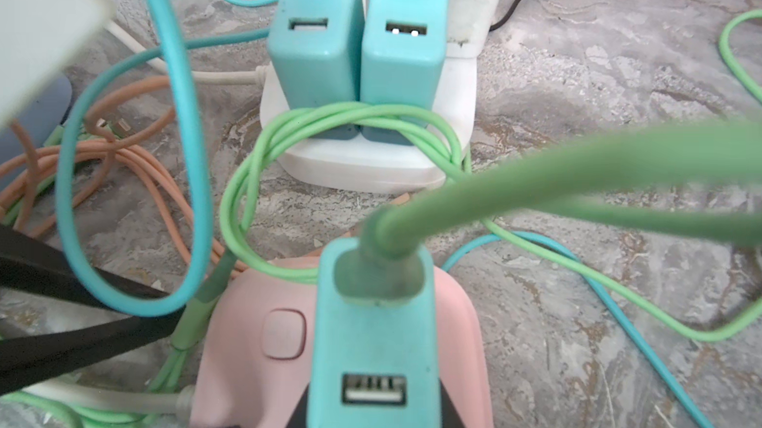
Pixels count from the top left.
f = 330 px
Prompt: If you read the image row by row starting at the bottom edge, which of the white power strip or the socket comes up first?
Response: The socket

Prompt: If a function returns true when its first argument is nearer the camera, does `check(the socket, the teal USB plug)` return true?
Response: No

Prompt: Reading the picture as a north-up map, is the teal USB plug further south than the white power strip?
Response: Yes

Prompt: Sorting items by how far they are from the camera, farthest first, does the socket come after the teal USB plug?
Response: No

